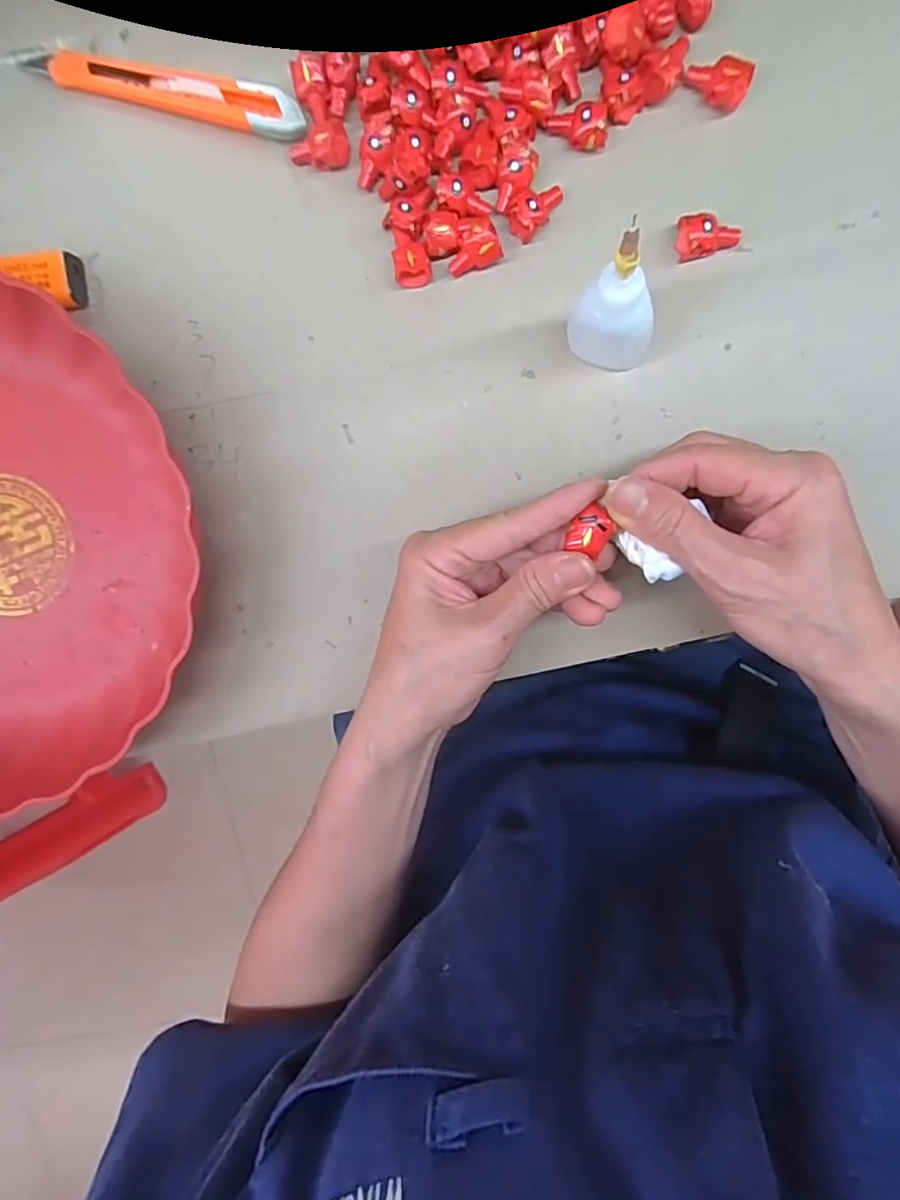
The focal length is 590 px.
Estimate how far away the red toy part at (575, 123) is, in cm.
25.9
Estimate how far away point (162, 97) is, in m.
0.265
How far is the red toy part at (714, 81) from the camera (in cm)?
25.3
